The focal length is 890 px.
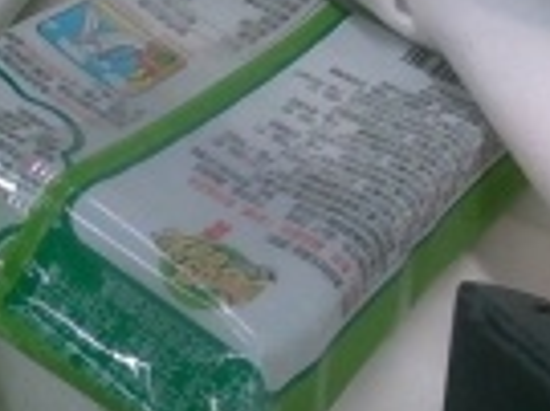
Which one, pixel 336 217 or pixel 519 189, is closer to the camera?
pixel 336 217

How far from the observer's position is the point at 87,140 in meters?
0.16

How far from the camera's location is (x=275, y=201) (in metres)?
0.16

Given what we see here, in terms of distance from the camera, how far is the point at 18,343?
139 mm

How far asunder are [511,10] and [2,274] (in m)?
0.11

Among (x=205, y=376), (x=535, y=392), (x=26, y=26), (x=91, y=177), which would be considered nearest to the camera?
(x=535, y=392)

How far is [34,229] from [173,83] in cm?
5.0

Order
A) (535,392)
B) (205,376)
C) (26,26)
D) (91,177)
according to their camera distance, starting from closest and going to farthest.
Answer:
(535,392)
(205,376)
(91,177)
(26,26)

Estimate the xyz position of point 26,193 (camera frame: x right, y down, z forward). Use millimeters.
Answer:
(-42, -2, 147)

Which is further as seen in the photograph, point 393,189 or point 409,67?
point 409,67

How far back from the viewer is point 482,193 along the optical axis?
0.19 metres

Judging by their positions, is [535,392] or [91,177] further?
[91,177]

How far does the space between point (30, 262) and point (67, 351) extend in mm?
17

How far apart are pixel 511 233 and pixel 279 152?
2.15 inches

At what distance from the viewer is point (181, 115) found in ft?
0.56

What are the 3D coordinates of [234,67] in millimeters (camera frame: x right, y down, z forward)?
(-9, -28, 187)

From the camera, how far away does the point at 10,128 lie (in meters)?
0.16

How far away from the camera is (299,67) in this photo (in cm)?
19.2

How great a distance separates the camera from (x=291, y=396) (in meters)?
0.14

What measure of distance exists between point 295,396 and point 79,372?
0.03m

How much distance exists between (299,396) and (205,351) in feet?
0.06

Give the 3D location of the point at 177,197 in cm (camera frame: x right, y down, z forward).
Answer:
(-1.7, -0.1, 15.2)

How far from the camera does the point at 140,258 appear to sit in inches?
5.49
